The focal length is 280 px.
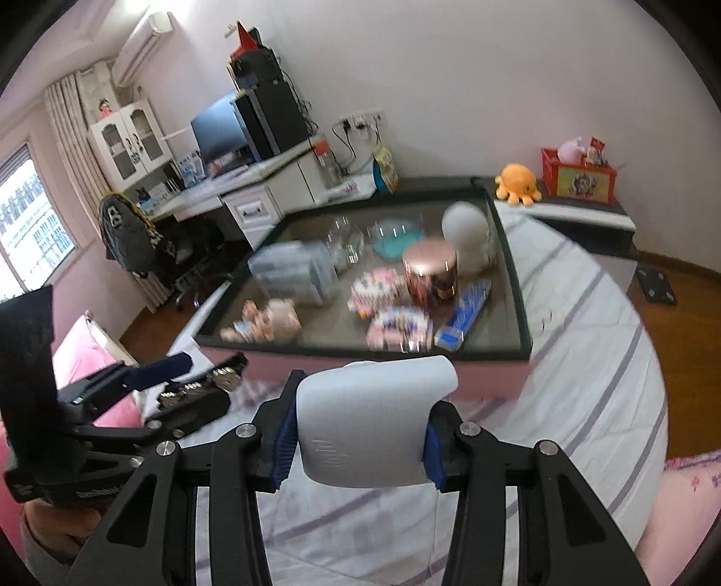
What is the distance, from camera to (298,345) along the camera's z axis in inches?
7.39

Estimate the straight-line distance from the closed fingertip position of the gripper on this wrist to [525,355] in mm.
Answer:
96

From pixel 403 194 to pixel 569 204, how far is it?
3.136ft

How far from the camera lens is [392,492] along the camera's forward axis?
5.89 inches

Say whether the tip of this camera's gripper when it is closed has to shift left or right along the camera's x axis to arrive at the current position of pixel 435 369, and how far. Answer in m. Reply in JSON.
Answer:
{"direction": "right", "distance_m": 0.024}

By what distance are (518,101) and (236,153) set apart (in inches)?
63.40

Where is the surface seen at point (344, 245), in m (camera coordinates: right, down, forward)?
(-0.014, -0.075, 0.324)

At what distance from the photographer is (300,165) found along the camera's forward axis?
1.188 meters

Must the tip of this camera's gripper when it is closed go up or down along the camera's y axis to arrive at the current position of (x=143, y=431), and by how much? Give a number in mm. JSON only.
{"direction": "down", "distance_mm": 23}

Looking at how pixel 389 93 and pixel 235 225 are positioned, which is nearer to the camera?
pixel 389 93

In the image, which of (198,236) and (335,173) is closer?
(335,173)

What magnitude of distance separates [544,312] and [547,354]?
4.5 cm

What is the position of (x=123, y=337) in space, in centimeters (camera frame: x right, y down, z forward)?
(-215.5, 26.1, 191.1)

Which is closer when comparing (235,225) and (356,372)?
(356,372)

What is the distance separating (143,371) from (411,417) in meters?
0.193

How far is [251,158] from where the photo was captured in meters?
1.278

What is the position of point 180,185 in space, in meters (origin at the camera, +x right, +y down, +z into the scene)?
(-1.521, -1.082, 1.898)

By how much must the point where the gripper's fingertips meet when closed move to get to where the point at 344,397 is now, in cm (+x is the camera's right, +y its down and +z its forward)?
(-0.4, -1.1, -5.0)

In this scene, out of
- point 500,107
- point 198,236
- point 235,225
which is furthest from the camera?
point 235,225

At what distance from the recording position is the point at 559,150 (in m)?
0.774

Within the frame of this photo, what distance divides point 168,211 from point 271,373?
1.752 metres

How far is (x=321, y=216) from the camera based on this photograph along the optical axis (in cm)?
37.0

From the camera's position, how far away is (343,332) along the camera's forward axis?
25.8 cm

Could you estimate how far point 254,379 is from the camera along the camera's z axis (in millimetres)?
250

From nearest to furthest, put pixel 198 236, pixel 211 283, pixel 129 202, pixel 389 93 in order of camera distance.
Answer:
pixel 389 93 < pixel 129 202 < pixel 198 236 < pixel 211 283

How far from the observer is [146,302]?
1.971 metres

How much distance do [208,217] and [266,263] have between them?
2.149m
